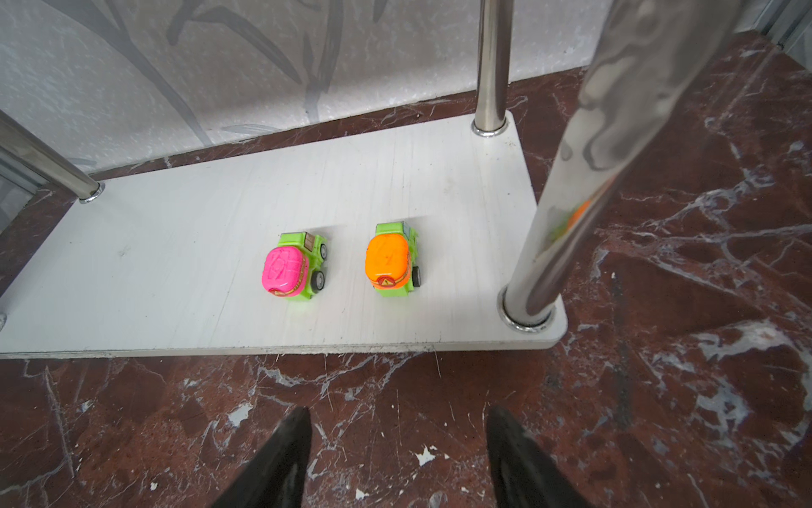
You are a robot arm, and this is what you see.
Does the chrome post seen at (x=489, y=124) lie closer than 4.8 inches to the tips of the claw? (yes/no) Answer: no
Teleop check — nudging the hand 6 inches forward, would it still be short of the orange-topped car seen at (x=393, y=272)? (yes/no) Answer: no
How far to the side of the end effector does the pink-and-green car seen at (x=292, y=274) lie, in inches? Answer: 2.5 inches to the left
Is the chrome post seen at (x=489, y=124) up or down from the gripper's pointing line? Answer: up
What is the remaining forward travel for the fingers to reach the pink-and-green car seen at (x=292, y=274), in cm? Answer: approximately 10.2 centimetres
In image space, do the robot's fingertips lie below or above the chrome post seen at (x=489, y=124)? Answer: below
